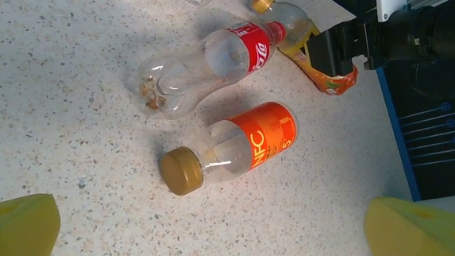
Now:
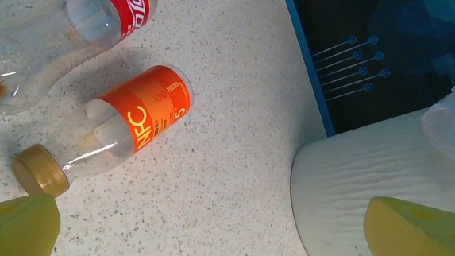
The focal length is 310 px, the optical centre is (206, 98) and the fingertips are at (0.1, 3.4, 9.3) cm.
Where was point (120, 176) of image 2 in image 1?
[229, 191]
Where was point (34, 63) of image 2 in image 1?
[189, 84]
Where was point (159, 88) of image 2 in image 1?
[274, 119]
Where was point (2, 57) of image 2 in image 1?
[175, 76]
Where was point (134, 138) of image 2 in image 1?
[252, 157]
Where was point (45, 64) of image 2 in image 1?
[194, 87]
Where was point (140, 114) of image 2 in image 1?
[259, 137]
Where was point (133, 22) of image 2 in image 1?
[256, 64]
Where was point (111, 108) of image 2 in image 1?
[238, 128]
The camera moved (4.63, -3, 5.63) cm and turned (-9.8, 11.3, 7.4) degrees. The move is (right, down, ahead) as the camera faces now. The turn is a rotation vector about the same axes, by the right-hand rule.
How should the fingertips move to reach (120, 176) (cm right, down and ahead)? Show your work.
In image 1: (229, 191)
Lens distortion: small
With the camera's turn undone = (229, 191) rotated by (9.8, -11.3, -7.4) degrees = (176, 136)
Shift in x = 176 - 120 = 56 px
Pixels from centre = 176 - 206 = -30 px
Depth = (focal length * move right - pixels from centre * move ahead) / shift = (310 * 4.63 - (-30) * 5.63) / 56 = (1435.3 - (-168.9)) / 56 = 1604.2 / 56 = 28.6 cm
Right of the camera = (x - centre x) * depth / focal length = (120 - 206) * 28.6 / 310 = -7.9 cm
Down from the camera = (y - centre y) * depth / focal length = (176 - 98) * 28.6 / 310 = 7.2 cm
Offset = (right, down, depth) - fingertips = (-7.9, 7.2, 28.6) - (0.1, 3.4, 9.3) = (-8.0, 3.8, 19.3) cm
Would closing now pinch that exact spot? no
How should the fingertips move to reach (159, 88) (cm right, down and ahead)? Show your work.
In image 1: (274, 119)
Lens distortion: small
With the camera's turn undone = (274, 119) rotated by (9.8, -11.3, -7.4) degrees = (211, 61)
Shift in x = 211 - 159 = 52 px
Pixels from centre = 211 - 206 = 5 px
Depth = (focal length * move right - pixels from centre * move ahead) / shift = (310 * 4.63 - 5 * 5.63) / 52 = (1435.3 - 28.15) / 52 = 1407.15 / 52 = 27.1 cm
Right of the camera = (x - centre x) * depth / focal length = (159 - 206) * 27.1 / 310 = -4.1 cm
Down from the camera = (y - centre y) * depth / focal length = (88 - 98) * 27.1 / 310 = -0.9 cm
Offset = (right, down, depth) - fingertips = (-4.1, -0.9, 27.1) - (0.1, 3.4, 9.3) = (-4.2, -4.3, 17.8) cm
Would closing now pinch that exact spot? no
